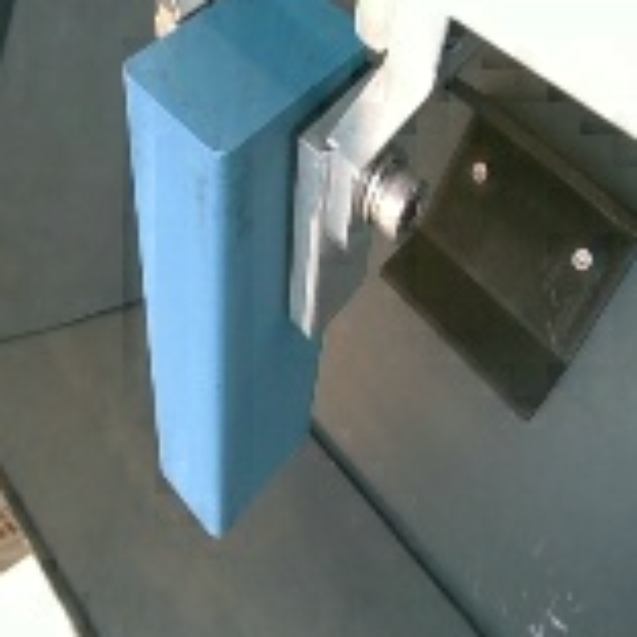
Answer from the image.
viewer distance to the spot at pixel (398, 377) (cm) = 48.2
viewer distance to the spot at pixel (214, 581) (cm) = 46.3
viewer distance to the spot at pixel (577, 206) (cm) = 41.1
